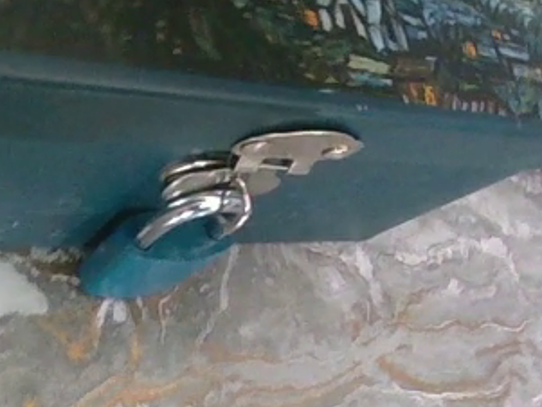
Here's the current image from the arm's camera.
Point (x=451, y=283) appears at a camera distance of 22.0 centimetres.
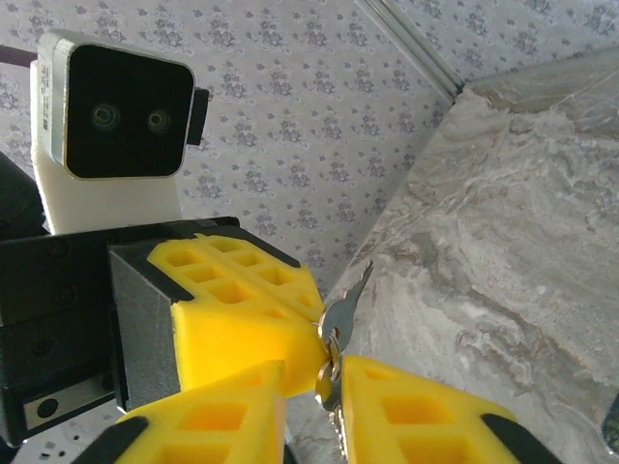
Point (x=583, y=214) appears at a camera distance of 41.5 centimetres.
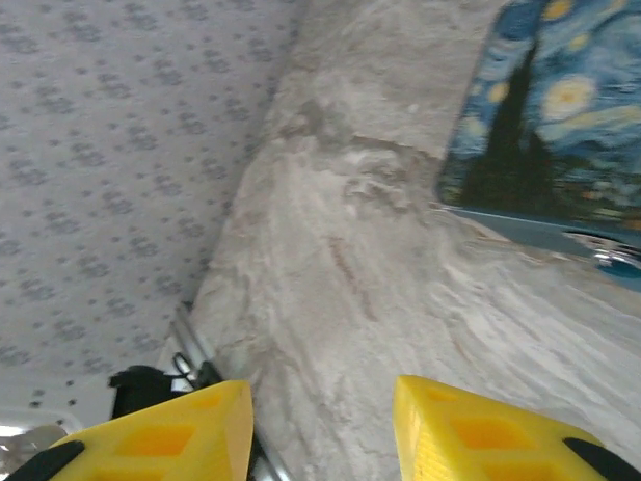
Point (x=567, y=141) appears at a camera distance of 18.2 centimetres.
